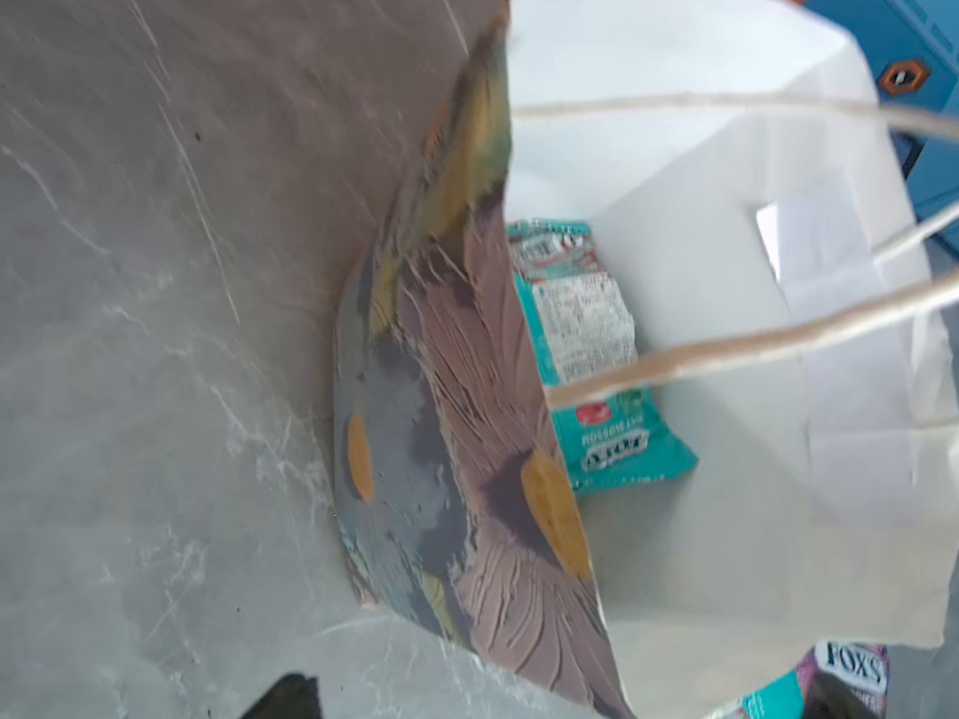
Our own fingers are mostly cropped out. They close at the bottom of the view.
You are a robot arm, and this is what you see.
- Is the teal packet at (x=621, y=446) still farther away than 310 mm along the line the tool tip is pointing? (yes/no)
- no
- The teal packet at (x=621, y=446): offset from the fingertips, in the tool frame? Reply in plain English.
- The hand-frame displacement from the fingertips to the teal packet at (x=621, y=446) is 27 mm to the right, 76 mm down and 183 mm forward.
